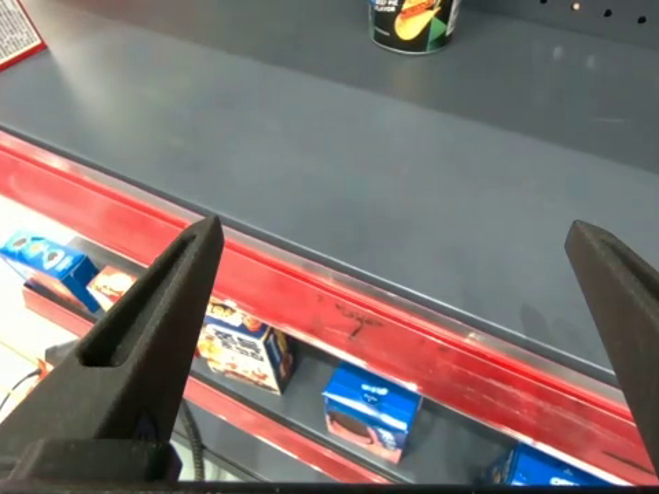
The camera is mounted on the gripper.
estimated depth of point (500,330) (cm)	18.7
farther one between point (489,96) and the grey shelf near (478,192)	point (489,96)
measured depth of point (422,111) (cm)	27.3
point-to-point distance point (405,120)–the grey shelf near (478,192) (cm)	6.9
